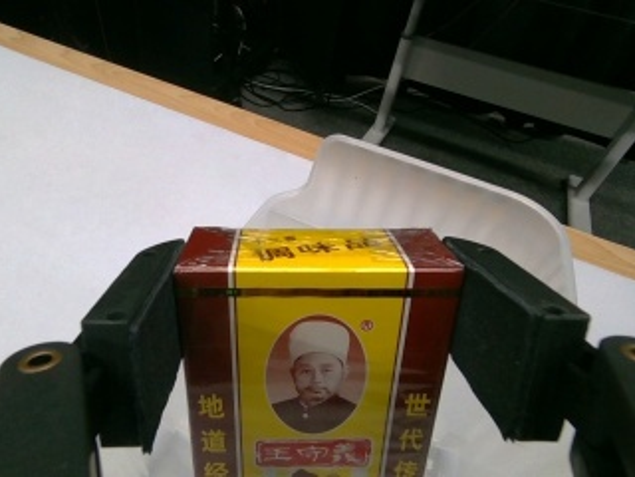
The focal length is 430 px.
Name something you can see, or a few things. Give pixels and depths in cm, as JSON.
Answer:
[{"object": "small rectangular carton", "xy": [318, 348], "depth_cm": 8.8}]

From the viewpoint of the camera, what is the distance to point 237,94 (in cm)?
177.5

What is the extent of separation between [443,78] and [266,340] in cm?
168.2

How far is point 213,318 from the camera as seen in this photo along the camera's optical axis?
0.083 metres

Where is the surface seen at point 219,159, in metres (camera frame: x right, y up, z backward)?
(-0.083, 0.066, -0.355)

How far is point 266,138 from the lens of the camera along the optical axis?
413 millimetres

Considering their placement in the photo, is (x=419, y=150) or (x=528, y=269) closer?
(x=528, y=269)

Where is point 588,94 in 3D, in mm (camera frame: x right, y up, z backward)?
(872, 467, -1478)

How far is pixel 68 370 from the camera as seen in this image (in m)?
0.058

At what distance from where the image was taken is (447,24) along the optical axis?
1.567 metres

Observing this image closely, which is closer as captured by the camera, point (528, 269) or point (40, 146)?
point (528, 269)

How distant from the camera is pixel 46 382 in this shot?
0.181ft

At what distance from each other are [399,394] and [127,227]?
0.794ft

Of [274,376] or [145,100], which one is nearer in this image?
[274,376]

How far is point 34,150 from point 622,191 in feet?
6.775

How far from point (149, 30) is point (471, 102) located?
4.509 ft

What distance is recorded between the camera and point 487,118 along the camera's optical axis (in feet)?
6.612

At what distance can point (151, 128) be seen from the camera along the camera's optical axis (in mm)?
369
